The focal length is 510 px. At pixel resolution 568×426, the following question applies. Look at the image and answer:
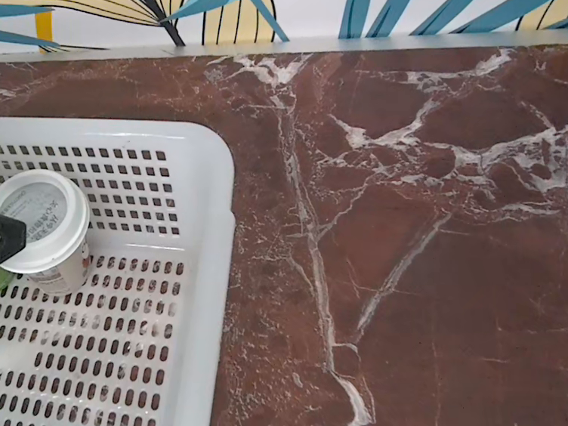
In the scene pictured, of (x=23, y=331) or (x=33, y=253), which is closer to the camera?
(x=33, y=253)

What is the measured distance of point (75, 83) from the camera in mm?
498

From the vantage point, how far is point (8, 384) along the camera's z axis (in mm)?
344

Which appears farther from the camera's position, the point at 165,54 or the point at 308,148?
the point at 165,54

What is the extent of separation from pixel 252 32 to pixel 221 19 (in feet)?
0.115

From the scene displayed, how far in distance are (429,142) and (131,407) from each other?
1.003 feet

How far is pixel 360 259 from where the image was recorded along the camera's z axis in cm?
40.0

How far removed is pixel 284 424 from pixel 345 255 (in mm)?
125

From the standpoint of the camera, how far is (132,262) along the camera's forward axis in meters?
0.394

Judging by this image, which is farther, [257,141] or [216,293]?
[257,141]

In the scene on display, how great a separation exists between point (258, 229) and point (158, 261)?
84mm

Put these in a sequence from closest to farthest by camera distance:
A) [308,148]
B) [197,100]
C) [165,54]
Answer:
1. [308,148]
2. [197,100]
3. [165,54]

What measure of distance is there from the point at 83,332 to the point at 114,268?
0.174 feet

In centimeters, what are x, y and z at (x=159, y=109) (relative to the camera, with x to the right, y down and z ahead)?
(-12.3, -9.3, 47.7)

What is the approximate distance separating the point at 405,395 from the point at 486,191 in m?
0.164

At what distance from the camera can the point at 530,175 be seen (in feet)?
1.425

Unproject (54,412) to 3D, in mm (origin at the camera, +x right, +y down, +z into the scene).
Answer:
(-163, 131, 333)

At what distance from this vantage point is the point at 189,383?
247 mm

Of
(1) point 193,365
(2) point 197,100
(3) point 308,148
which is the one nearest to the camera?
(1) point 193,365

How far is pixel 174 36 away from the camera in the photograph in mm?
538

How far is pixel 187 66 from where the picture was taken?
0.503 m

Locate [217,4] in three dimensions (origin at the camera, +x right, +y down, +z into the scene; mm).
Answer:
(-71, -194, 508)

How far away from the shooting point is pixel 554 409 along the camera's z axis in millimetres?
350
